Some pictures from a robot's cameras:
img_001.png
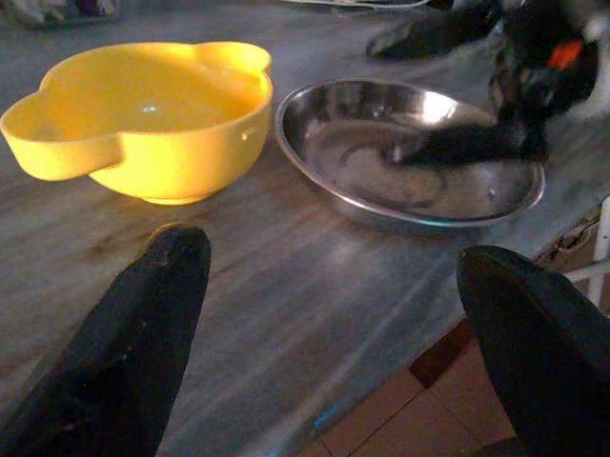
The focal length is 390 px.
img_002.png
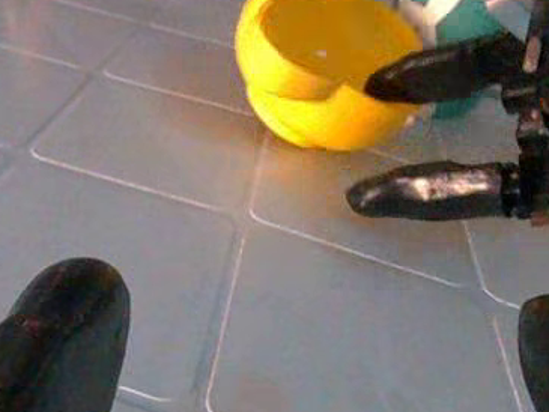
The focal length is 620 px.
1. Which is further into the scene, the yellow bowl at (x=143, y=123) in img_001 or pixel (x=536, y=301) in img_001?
the yellow bowl at (x=143, y=123) in img_001
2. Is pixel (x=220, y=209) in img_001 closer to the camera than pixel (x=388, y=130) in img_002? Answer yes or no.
yes
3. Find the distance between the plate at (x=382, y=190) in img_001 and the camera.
233 millimetres
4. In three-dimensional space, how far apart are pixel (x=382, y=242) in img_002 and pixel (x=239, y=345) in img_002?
95 millimetres
